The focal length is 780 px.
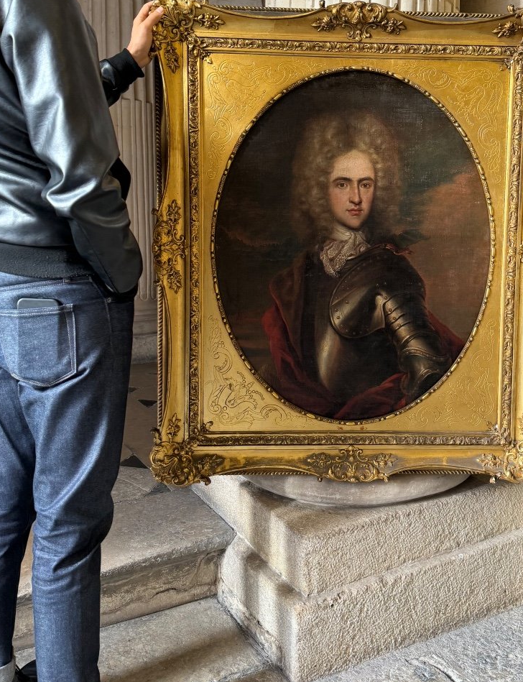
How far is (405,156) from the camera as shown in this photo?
7.57 ft

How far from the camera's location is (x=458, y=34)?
2264 millimetres

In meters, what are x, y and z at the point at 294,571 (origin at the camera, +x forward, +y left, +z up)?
(2.40, -0.10, -0.72)

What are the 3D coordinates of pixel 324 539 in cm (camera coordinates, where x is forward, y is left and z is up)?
(237, -19, -61)

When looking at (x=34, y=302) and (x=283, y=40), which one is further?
(x=283, y=40)

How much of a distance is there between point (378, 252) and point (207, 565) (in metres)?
1.29

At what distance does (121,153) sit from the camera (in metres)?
6.41

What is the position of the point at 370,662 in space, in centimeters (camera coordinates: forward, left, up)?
(245, -35, -102)

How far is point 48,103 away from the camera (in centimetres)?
160

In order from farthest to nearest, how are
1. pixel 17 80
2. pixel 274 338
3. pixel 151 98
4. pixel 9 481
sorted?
1. pixel 151 98
2. pixel 274 338
3. pixel 9 481
4. pixel 17 80

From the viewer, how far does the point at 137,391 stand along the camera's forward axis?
5.17 m

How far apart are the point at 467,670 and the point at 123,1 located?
18.8 feet

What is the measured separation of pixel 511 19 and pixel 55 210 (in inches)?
57.2

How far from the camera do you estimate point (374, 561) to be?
8.12 ft

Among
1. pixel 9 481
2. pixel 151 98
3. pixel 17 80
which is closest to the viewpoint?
pixel 17 80

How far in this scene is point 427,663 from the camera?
2.43 meters

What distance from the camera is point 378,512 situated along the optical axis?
249cm

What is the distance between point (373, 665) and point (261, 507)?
2.00 feet

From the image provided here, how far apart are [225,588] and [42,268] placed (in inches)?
59.2

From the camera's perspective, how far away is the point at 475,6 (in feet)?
9.61

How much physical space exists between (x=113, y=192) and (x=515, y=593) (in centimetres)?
206

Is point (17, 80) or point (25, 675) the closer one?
point (17, 80)

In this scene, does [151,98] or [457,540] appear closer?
[457,540]
